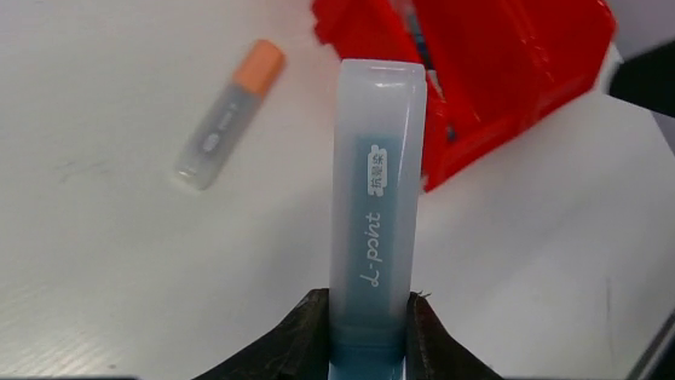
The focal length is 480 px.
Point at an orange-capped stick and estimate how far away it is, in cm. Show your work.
Location: (206, 154)
Edges: (215, 103), (247, 124)
Size in the image = √((247 - 215)² + (124 - 103)²) = 38 px
True size ≈ 2.4 cm
Depth = focal length · true size / size in the image = 480 · 2.4 / 38 = 30.3 cm
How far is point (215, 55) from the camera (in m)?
0.323
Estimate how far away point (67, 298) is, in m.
0.257
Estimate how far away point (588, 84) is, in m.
0.456
